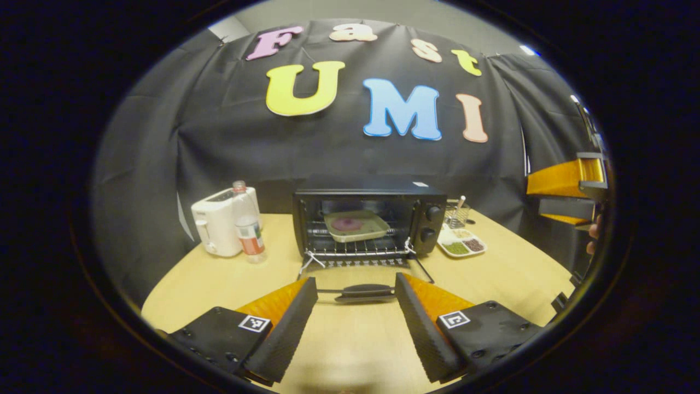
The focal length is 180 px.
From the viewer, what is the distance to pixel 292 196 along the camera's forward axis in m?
0.364

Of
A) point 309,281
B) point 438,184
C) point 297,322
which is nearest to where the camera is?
point 297,322

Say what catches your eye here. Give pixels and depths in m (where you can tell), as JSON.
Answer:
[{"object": "white toaster", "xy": [219, 220], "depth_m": 0.363}, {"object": "black electric oven", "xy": [368, 219]}, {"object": "wire holder", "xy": [456, 211]}, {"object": "plastic bottle", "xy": [247, 224], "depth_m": 0.370}, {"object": "door handle", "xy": [365, 291], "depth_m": 0.293}]

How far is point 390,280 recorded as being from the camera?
362mm

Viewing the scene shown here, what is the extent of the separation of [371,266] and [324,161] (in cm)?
48.4

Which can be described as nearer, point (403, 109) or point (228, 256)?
point (228, 256)

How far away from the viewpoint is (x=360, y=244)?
0.468 metres

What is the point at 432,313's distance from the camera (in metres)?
0.072

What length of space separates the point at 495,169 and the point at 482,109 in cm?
39.6

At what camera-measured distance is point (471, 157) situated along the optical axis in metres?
0.699

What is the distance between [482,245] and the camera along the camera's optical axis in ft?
1.424

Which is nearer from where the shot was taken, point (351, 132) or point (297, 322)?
point (297, 322)

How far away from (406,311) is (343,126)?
0.699 metres

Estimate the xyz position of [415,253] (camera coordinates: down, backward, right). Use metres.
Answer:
(0.159, -0.420, 0.173)

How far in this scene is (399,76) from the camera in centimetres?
59.3

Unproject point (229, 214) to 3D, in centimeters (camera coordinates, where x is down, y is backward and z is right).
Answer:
(4.2, -39.6, -32.8)

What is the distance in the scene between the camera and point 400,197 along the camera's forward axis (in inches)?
14.37

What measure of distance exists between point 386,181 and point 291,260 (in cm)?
36.1
